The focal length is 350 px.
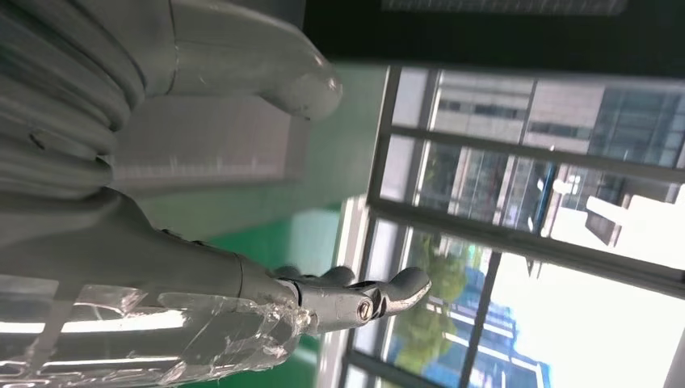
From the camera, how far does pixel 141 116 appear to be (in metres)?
0.264

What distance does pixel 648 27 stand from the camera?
279mm

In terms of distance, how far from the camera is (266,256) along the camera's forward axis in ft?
1.749

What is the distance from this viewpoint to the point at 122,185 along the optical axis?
0.264m

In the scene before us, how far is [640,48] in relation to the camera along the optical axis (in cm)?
28.2

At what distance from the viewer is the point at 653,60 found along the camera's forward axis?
0.919ft
